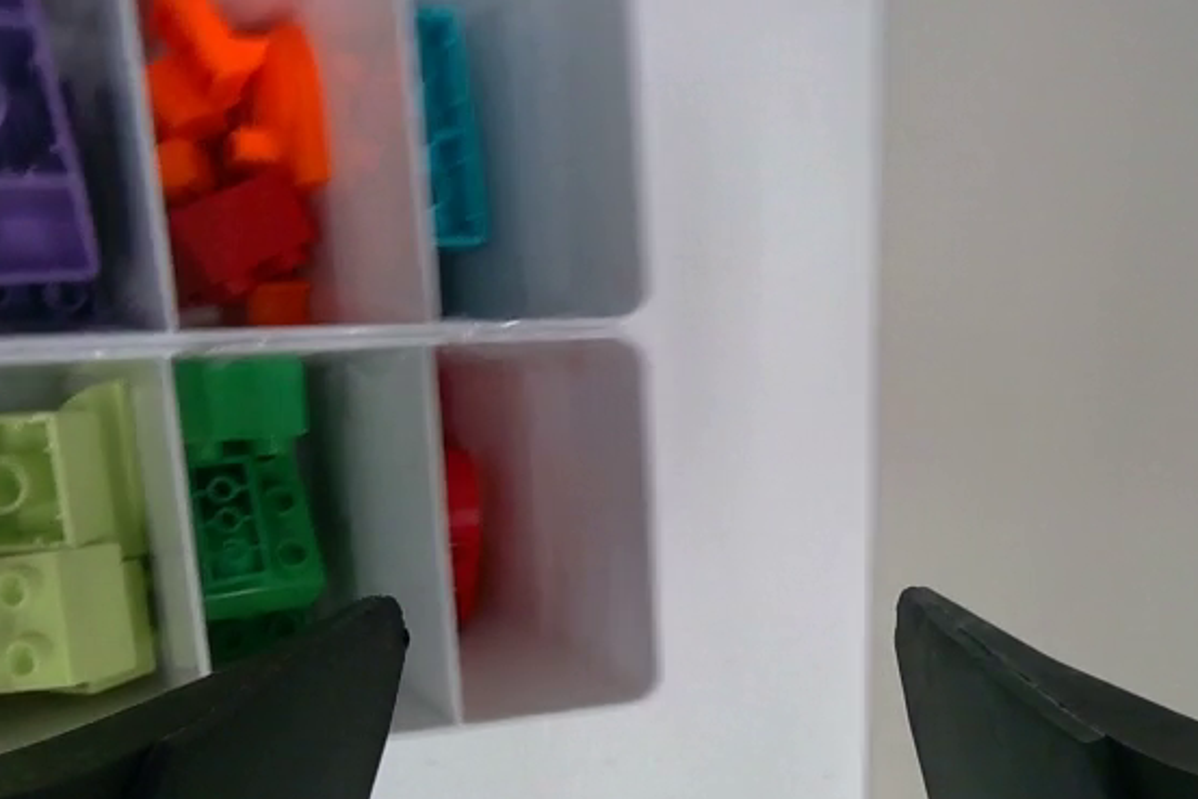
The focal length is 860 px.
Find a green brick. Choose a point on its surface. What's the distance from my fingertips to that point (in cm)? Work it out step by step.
Where the fingertips would meet: at (648, 615), depth ≈ 14.9 cm
Green brick: at (63, 616), depth ≈ 19.2 cm
Ahead = object depth - fingertip depth = 19.2 - 14.9 = 4.3 cm
Right of the fingertips ≈ -13.4 cm
Down from the fingertips ≈ 0.6 cm
Straight-line distance = sqrt(ahead^2 + right^2 + down^2) = sqrt(4.3^2 + (-13.4)^2 + 0.6^2) = 14.1 cm
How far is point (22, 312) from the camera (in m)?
0.212
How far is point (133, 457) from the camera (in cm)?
21.5
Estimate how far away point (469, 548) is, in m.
0.264
